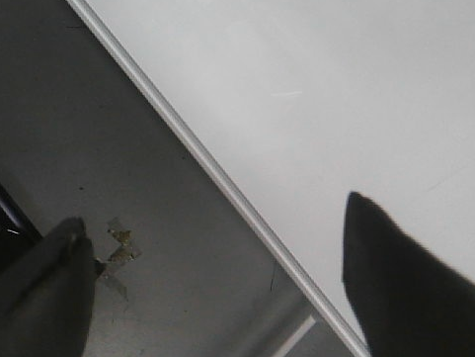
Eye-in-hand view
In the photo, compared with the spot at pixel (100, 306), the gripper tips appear higher.
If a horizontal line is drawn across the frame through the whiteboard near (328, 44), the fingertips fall below it.
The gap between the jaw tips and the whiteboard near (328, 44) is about 10.2 inches.
